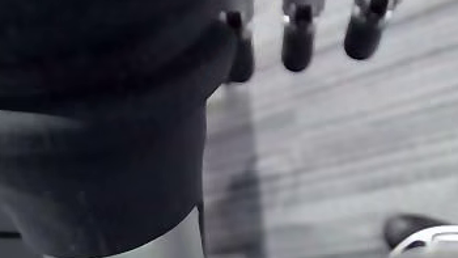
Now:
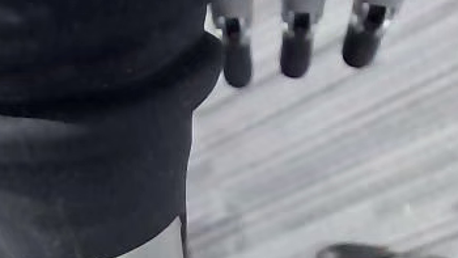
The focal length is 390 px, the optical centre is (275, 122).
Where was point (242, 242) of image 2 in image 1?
[315, 194]
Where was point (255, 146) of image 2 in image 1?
[343, 101]
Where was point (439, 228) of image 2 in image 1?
out of view
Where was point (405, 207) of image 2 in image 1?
out of view
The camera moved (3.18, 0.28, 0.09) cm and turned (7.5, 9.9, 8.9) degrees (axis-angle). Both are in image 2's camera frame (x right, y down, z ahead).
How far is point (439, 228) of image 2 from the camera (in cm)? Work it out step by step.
In image 1: out of view, so can't triangulate
Estimated depth ≈ 52.0 cm
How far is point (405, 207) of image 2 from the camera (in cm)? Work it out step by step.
In image 1: out of view, so can't triangulate
Estimated depth ≈ 53.7 cm
